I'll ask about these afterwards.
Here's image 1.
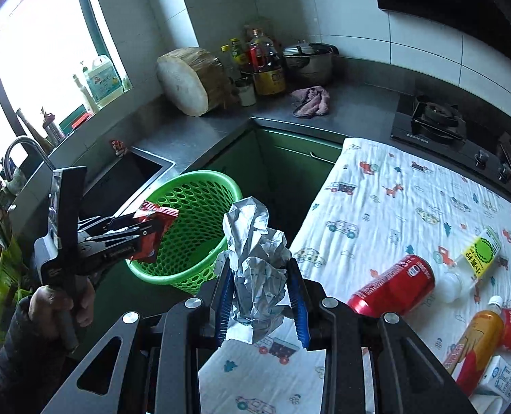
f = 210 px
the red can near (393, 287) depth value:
17.6 cm.
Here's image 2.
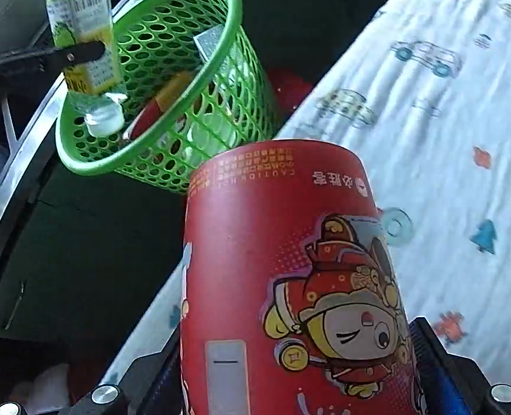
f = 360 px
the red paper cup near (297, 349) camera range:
6.7 cm.
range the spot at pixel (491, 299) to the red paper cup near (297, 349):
15.1 cm.
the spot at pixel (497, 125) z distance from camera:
18.5 cm.
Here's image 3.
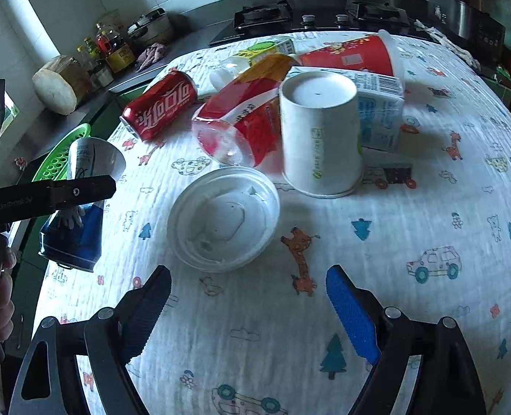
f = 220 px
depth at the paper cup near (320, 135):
13.1 cm.
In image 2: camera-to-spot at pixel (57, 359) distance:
68.4 cm.
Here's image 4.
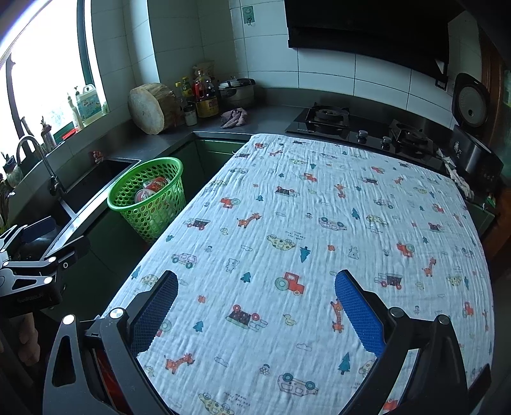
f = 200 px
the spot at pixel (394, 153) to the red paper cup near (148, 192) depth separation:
10.6 cm.
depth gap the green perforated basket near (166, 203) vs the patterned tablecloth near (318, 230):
16.2 cm.
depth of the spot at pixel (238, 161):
55.6 cm.
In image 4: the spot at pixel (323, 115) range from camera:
76.8 cm.
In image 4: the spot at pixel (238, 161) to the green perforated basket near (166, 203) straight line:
24.0 cm.
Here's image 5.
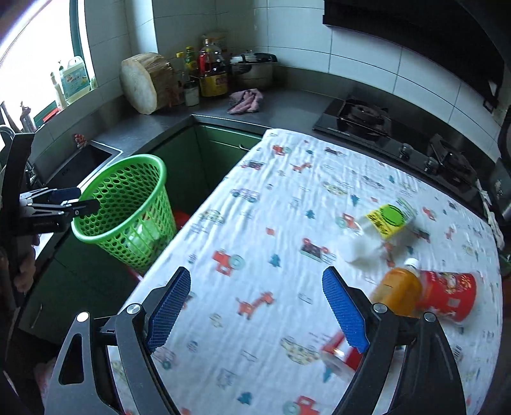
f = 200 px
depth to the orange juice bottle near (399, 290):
16.5 cm.
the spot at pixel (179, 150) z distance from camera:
67.5 cm.
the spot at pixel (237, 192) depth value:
35.1 cm.
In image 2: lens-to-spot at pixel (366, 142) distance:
22.3 cm.
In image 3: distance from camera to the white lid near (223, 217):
18.9 cm.
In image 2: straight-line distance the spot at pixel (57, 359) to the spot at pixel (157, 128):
66.8 cm.
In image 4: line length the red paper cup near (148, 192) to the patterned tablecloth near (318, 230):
43.6 cm.
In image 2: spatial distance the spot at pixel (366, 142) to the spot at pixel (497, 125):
8.7 cm.
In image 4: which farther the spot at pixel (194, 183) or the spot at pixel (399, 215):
The spot at pixel (194, 183).
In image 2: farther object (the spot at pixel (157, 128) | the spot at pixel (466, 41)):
The spot at pixel (157, 128).
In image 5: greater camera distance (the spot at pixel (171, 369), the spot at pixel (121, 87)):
The spot at pixel (121, 87).
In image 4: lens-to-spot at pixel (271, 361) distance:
20.5 cm.
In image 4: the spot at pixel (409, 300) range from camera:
22.5 cm.
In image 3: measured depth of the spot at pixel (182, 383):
12.5 cm.
